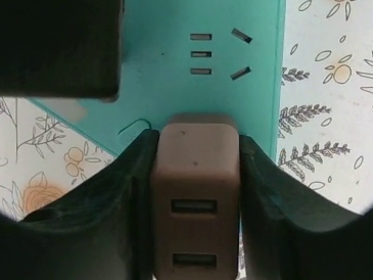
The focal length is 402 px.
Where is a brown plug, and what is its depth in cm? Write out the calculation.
Position in the image: (196, 203)
Endpoints: (152, 201), (238, 201)
Size in pixels = 238 - 152 = 86 px
Actual size ≈ 2.4 cm
Distance from the camera = focal length · actual size / size in pixels = 402 · 2.4 / 86 = 11.2 cm
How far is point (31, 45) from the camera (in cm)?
6.8
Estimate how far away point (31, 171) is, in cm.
23.5
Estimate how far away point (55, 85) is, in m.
0.069
